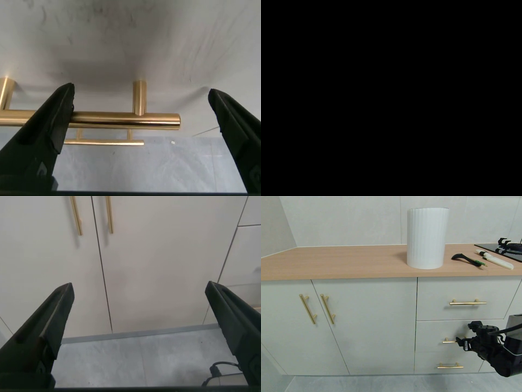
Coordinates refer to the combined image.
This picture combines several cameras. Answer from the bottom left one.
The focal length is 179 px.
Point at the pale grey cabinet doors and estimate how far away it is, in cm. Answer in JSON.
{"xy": [166, 260], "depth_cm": 56.0}
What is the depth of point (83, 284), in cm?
58.1
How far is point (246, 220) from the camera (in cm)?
50.4
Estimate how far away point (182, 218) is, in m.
0.479
